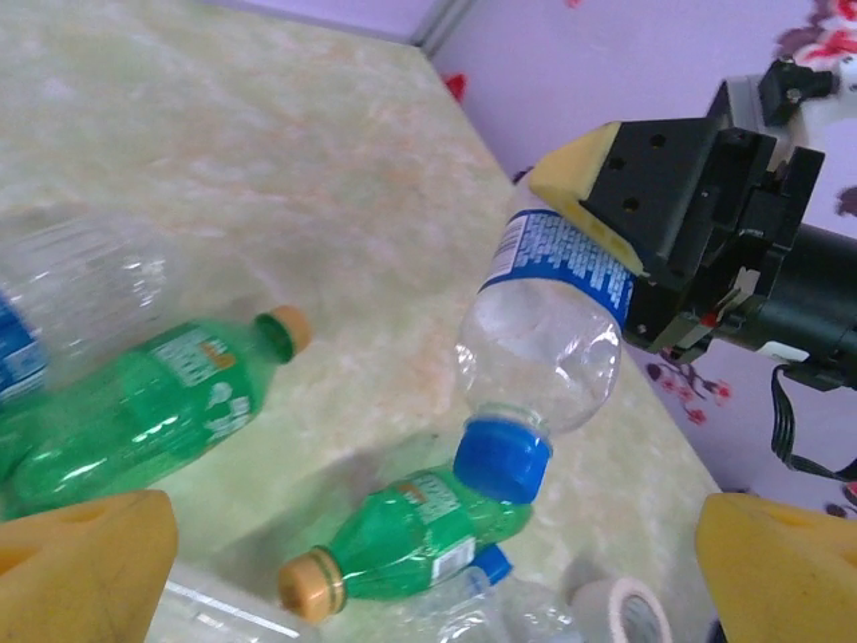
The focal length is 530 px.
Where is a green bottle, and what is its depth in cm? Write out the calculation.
Location: (418, 529)
Edges: (372, 495), (426, 589)
Apparent size = √((426 − 372)² + (589 − 495)²) = 108 px
Physical size ≈ 5.4 cm
Depth = focal length × physical size / apparent size = 530 × 5.4 / 108 = 26.5 cm
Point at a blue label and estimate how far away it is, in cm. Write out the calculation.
Location: (542, 247)
Edges: (500, 244), (633, 281)
Apparent size = √((633 − 500)² + (281 − 244)²) = 138 px
Physical size ≈ 5.5 cm
Depth = focal length × physical size / apparent size = 530 × 5.5 / 138 = 21.1 cm
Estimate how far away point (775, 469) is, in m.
0.618
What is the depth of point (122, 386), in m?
0.221
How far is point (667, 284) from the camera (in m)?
0.195
